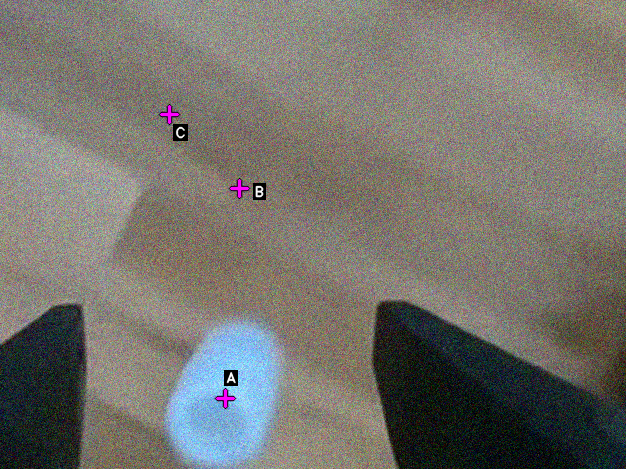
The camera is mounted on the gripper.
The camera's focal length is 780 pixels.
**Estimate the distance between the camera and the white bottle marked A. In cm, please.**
23.6

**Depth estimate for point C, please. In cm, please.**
28.6

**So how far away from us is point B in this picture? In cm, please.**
29.1

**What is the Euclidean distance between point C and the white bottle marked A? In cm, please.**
11.0

